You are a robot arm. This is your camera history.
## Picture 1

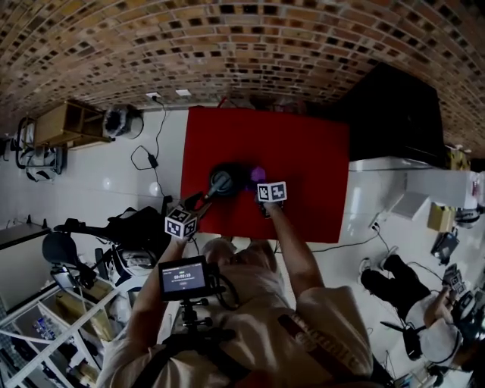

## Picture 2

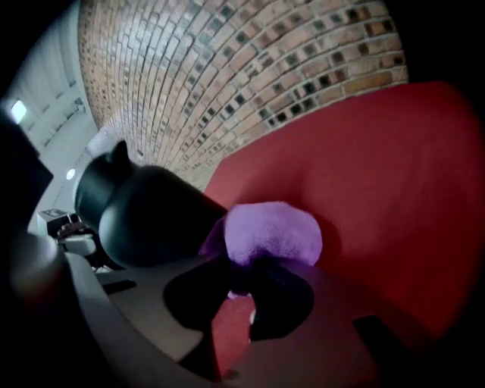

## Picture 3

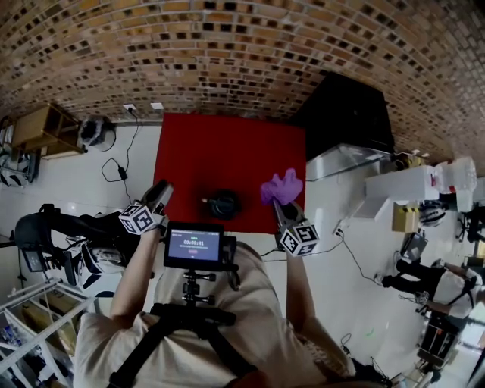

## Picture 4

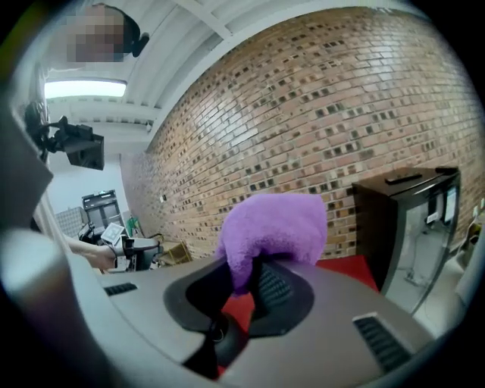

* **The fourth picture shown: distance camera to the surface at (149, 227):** 269.0 cm
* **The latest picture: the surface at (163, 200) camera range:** 167.2 cm
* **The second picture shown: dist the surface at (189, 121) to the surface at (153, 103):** 31.6 cm
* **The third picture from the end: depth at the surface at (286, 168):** 20.0 cm
